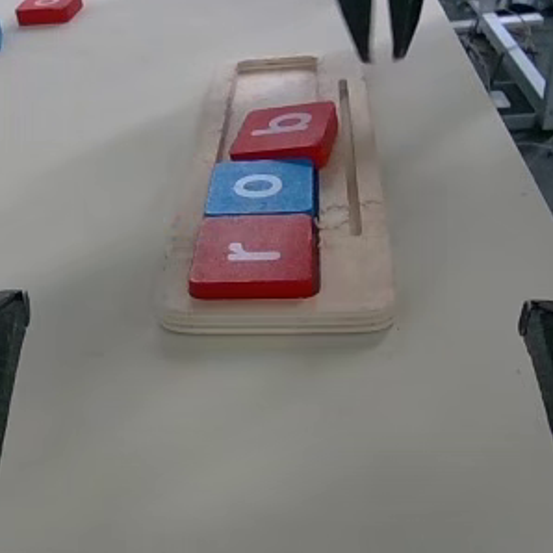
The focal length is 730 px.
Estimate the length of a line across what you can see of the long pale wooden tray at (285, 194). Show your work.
Physical span ≈ 6.0 cm
Edge pixels: (182, 194), (383, 194)
Span in the image = 383 - 182 = 201 px
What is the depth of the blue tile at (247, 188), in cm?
21.6
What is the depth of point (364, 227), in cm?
20.2
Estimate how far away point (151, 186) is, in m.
0.246
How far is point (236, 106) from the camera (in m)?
0.277
